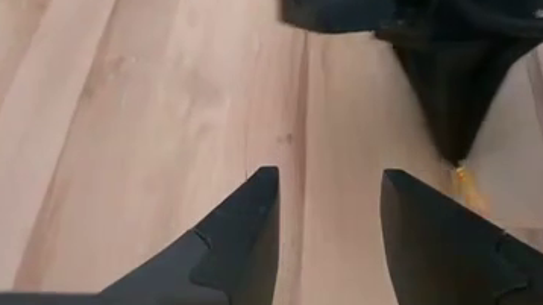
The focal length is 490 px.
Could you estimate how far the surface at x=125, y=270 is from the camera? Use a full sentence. From where the picture was taken, the surface at x=125, y=270 is about 246 millimeters away.
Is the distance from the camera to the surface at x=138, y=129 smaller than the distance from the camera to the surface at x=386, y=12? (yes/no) No
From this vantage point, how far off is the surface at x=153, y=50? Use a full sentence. In camera coordinates, the surface at x=153, y=50 has a depth of 319 millimeters.
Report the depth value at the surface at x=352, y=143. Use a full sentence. The range from the camera to the surface at x=352, y=143 is 278 millimeters.
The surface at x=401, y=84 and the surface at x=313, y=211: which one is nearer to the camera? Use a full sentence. Between the surface at x=401, y=84 and the surface at x=313, y=211, the lens is nearest to the surface at x=313, y=211.
